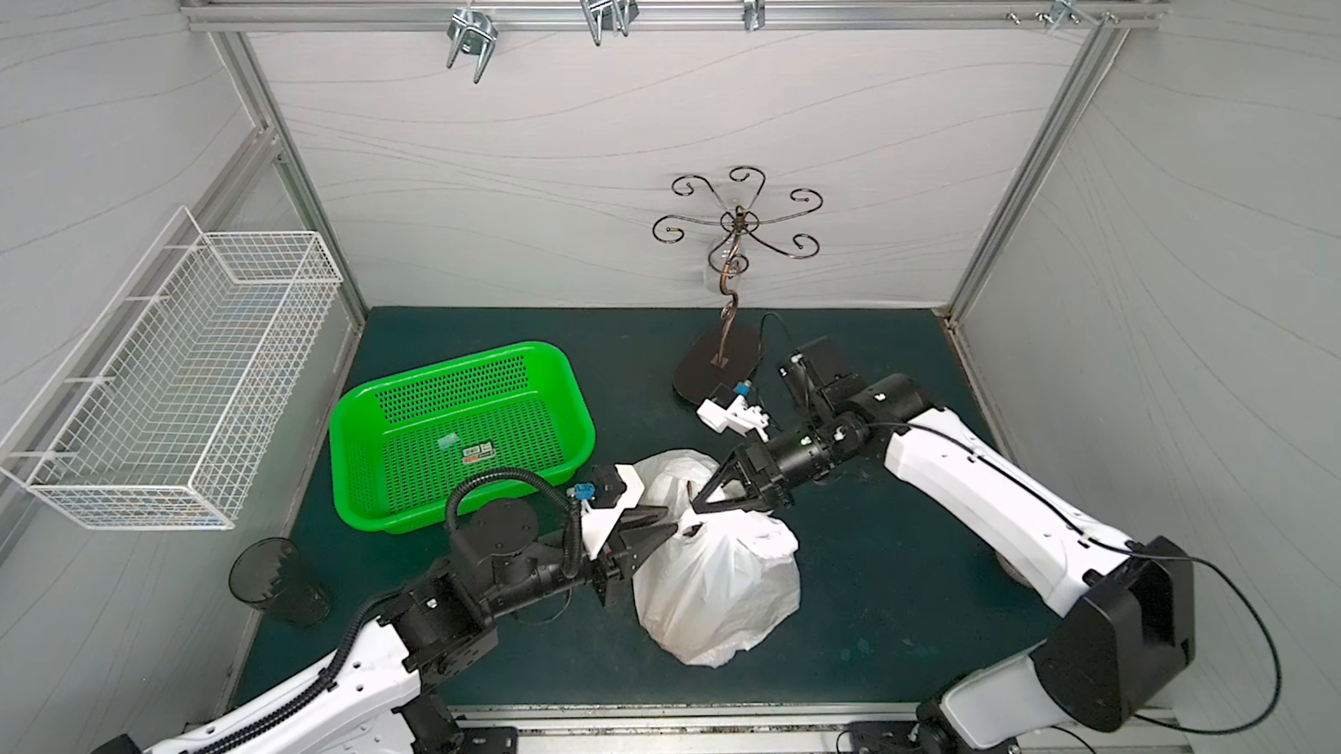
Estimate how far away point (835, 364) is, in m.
0.65
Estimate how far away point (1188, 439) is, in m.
0.76
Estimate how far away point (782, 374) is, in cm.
67.1
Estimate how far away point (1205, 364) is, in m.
0.74
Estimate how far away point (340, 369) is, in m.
1.20
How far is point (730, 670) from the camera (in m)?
0.81
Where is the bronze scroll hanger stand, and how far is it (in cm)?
(721, 363), 113.1 cm
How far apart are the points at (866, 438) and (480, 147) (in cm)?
74.6
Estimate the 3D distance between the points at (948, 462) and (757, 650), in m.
0.43
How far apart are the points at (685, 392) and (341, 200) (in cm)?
67.4
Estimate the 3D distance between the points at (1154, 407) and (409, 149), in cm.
111.5
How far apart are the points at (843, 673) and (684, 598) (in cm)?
28.7
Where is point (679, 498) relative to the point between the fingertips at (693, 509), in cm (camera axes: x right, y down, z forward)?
-1.4, -0.5, 3.0
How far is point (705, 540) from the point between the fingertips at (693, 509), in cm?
3.7
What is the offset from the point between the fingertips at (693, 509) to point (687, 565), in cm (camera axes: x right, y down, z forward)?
-0.7, 6.2, -0.3
